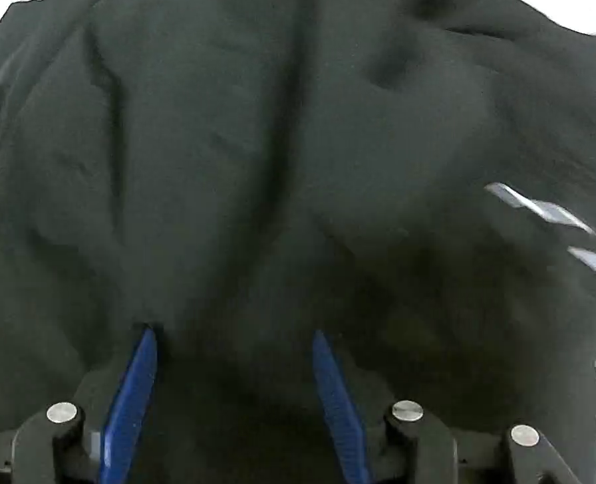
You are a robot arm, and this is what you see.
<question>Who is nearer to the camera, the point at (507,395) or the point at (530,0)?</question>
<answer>The point at (507,395)</answer>
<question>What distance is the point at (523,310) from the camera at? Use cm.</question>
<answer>16.9 centimetres</answer>
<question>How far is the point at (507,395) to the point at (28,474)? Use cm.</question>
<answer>18.1 centimetres</answer>
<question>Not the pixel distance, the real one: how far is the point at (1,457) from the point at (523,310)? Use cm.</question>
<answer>19.6 centimetres</answer>
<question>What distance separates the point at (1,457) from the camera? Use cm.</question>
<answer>5.9 centimetres</answer>
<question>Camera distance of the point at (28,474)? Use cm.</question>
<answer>5.4 centimetres</answer>
